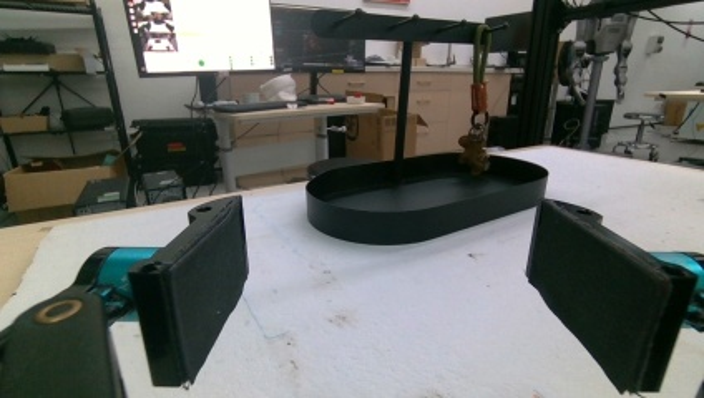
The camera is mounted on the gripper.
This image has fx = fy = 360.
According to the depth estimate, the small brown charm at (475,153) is 0.5m from the camera.
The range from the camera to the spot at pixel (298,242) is 0.3m.
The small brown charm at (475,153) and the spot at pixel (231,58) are 1.5m apart.
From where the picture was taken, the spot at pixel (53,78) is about 2.5m away.
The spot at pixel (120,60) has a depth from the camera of 2.5m.
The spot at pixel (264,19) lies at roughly 1.7m from the camera.
